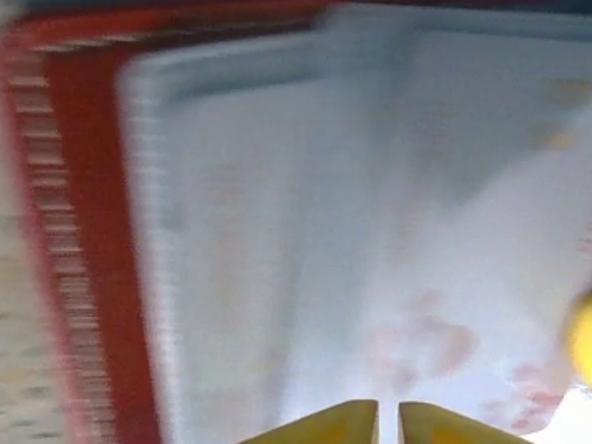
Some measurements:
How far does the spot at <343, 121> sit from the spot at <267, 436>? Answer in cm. ~4.0 cm
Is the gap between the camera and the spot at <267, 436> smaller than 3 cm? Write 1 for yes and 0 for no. 0
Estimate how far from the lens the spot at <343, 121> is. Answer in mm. Maybe 83 mm.
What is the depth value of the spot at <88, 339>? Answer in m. 0.089 m.
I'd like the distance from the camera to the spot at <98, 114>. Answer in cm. 7.2 cm.
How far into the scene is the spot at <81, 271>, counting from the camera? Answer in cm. The spot at <81, 271> sits about 8.2 cm away.
